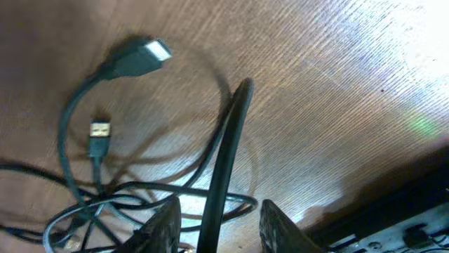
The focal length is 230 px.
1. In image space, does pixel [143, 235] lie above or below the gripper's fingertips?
Below.
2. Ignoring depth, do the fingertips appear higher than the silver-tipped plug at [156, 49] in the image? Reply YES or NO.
NO.
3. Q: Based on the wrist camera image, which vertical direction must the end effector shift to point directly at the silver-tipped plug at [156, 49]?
Up.
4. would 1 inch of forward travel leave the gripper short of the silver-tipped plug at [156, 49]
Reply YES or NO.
YES.
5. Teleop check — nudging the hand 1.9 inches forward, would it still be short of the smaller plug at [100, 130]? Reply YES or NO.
YES.
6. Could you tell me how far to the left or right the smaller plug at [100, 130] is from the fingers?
3.8 inches left.
